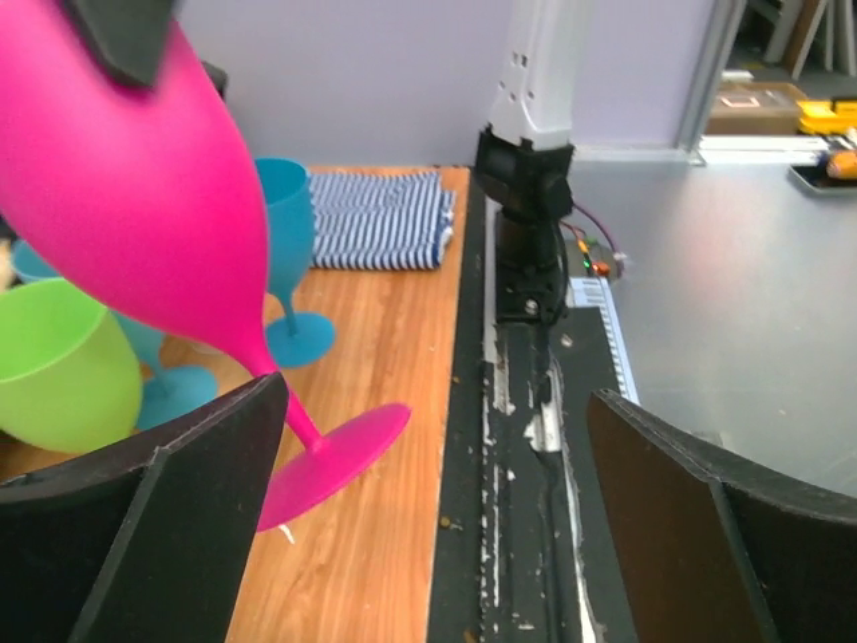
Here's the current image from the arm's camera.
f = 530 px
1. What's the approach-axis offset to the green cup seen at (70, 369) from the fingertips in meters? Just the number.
0.070
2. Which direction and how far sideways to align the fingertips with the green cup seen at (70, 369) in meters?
left by 0.192
